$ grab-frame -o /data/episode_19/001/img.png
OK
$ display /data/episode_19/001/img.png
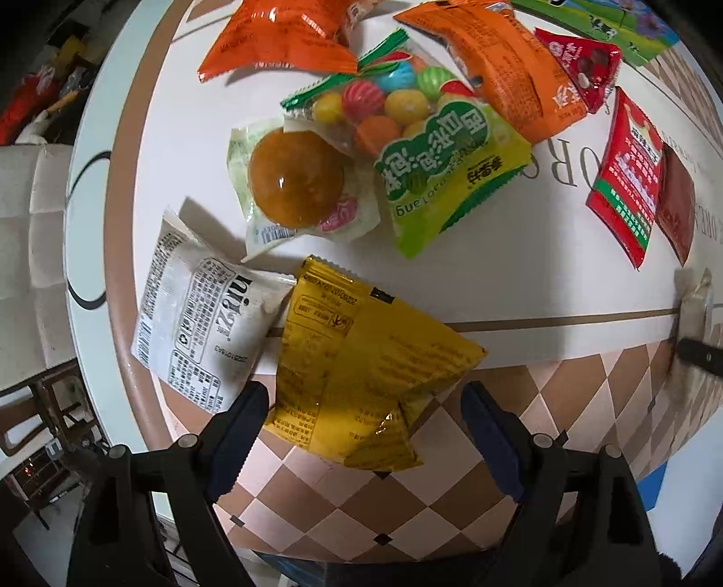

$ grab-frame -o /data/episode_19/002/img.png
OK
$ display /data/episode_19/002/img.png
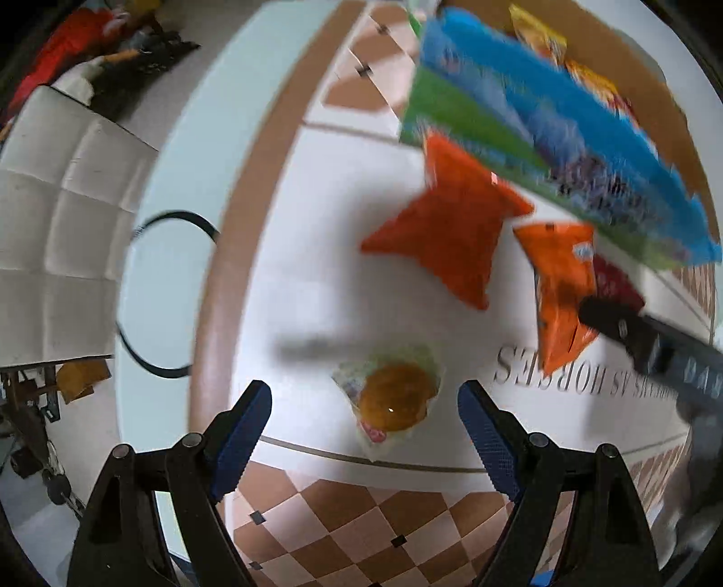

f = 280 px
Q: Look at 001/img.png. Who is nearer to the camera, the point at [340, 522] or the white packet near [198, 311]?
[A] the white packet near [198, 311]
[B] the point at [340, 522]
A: [A] the white packet near [198, 311]
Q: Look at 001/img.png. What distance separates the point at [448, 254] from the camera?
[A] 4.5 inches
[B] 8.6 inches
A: [A] 4.5 inches
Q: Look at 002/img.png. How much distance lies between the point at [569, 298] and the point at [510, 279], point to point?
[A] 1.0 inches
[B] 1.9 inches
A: [B] 1.9 inches
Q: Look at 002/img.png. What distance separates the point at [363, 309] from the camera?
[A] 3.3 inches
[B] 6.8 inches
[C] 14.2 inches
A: [B] 6.8 inches
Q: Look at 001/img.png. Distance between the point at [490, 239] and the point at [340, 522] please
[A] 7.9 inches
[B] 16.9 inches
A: [A] 7.9 inches
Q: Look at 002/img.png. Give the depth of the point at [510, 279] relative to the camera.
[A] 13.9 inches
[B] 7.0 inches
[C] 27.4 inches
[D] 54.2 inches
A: [B] 7.0 inches
